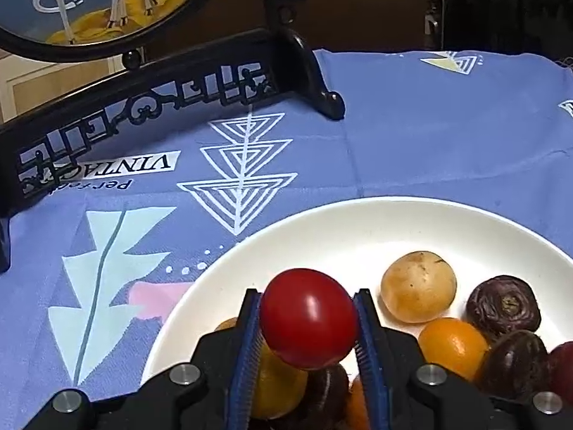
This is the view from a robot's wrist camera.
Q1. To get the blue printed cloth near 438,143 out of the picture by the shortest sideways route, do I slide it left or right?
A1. Right

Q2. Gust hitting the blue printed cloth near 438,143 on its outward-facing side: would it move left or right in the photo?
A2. Left

